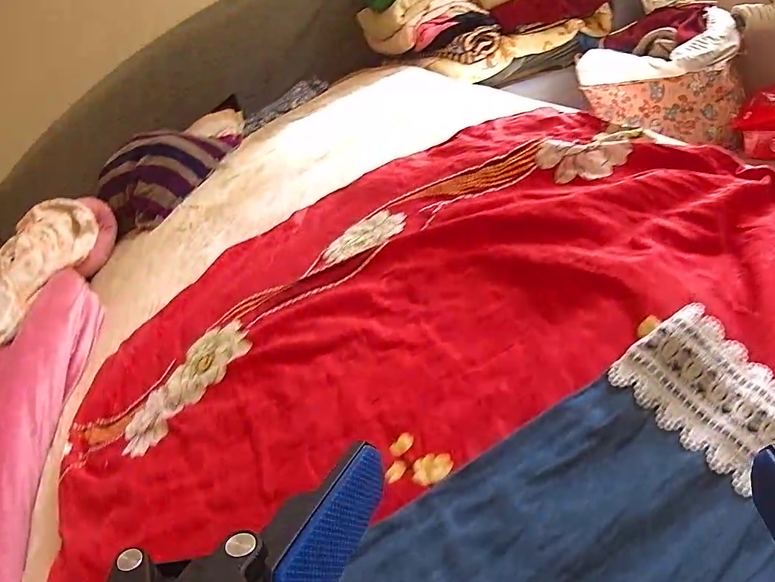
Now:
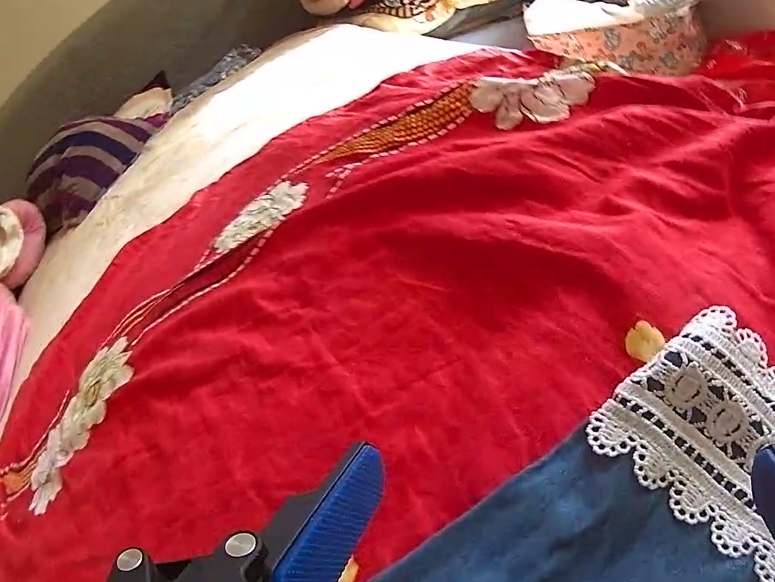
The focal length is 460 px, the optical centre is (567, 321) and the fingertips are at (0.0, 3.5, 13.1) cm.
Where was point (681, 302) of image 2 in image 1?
[677, 304]
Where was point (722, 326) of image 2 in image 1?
[695, 313]
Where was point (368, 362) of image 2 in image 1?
[465, 340]
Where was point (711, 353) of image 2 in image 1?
[684, 329]
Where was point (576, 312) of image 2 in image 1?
[609, 310]
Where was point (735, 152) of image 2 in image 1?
[730, 205]
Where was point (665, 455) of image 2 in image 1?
[654, 388]
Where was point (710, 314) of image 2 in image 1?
[689, 307]
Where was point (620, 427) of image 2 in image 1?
[628, 370]
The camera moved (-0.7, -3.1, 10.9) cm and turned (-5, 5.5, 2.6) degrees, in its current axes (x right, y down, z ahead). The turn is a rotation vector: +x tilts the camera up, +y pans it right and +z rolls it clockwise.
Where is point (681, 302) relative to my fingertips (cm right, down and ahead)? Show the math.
Match in image 1: (677, 304)
Lens distortion: small
Corrected for the turn = (677, 304) rotated by (5, -5.5, -2.6) degrees = (630, 260)
Parallax in x = 630 - 681 = -51 px
Pixels from centre = 630 - 567 = 63 px
Depth = (focal length * move right - pixels from centre * move ahead) / parallax = (460 * (-0.7) - 63 * 10.9) / (-51) = (-322 - 686.7) / (-51) = -1008.7 / (-51) = 19.8 cm
Right of the camera = (x - centre x) * depth / focal length = (681 - 567) * 19.8 / 460 = 4.9 cm
Down from the camera = (y - centre y) * depth / focal length = (302 - 321) * 19.8 / 460 = -0.8 cm
From the fingertips = (right, down, depth) - fingertips = (4.9, -0.8, 19.8) - (0.0, 3.5, 13.1) = (4.9, -4.3, 6.7) cm
Between the fingers? no
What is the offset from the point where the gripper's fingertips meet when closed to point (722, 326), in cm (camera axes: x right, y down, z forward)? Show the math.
Match in image 1: (695, 313)
Lens distortion: small
Corrected for the turn = (695, 313) rotated by (5, -5.5, -2.6) degrees = (648, 269)
Parallax in x = 648 - 722 = -74 px
Pixels from centre = 648 - 567 = 81 px
Depth = (focal length * move right - pixels from centre * move ahead) / parallax = (460 * (-0.7) - 81 * 10.9) / (-74) = (-322 - 882.9) / (-74) = -1204.9 / (-74) = 16.3 cm
Right of the camera ~ 5.7 cm
Down from the camera ~ 0.2 cm
From the fingertips = (right, down, depth) - fingertips = (5.7, 0.2, 16.3) - (0.0, 3.5, 13.1) = (5.7, -3.3, 3.2) cm
Between the fingers? no
